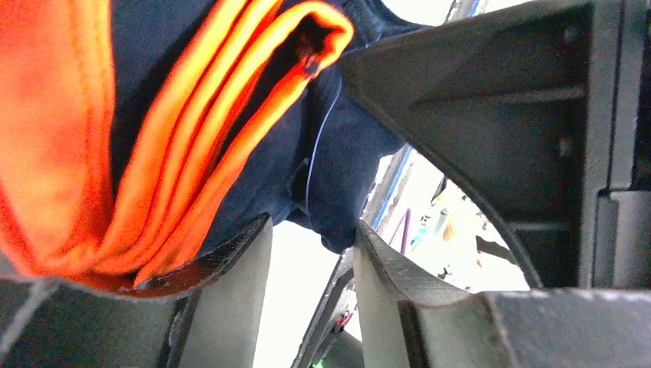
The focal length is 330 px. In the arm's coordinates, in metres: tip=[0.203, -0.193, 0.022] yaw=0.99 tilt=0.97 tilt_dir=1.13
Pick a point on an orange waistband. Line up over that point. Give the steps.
Orange waistband: pixel (82, 237)
Where the gripper would land: (311, 224)
Offset right in the picture: about -0.069 m
Offset up in the picture: about 0.054 m (measured parallel to the ground, though from here the point appears below the landing spot)
Picture right, in the arm's axes = (cos(yaw), sin(yaw)) = (cos(0.99), sin(0.99)) = (0.549, 0.836)
Picture up, in the arm's axes = (-sin(yaw), cos(yaw)) = (-0.836, 0.549)
Move = offset right * picture right + offset up * picture up = -0.069 * (0.549, 0.836) + 0.054 * (-0.836, 0.549) = (-0.083, -0.028) m
Target = tip + move = (0.203, -0.193) + (-0.083, -0.028) = (0.120, -0.221) m
Length of the move = sqrt((-0.083)^2 + (-0.028)^2) = 0.088 m
Lined up already (within 0.02 m)? 0.088 >= 0.02, so no
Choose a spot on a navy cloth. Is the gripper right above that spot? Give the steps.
Navy cloth: pixel (305, 178)
Where the gripper would land: (311, 224)
Offset right in the picture: about 0.004 m
Offset up in the picture: about 0.023 m
Picture right, in the arm's axes = (cos(yaw), sin(yaw)) = (cos(0.99), sin(0.99)) = (0.549, 0.836)
Picture up, in the arm's axes = (-sin(yaw), cos(yaw)) = (-0.836, 0.549)
Move = offset right * picture right + offset up * picture up = 0.004 * (0.549, 0.836) + 0.023 * (-0.836, 0.549) = (-0.017, 0.016) m
Target = tip + move = (0.203, -0.193) + (-0.017, 0.016) = (0.186, -0.177) m
Length of the move = sqrt((-0.017)^2 + 0.016^2) = 0.023 m
Lined up (within 0.02 m)? 0.023 >= 0.02, so no
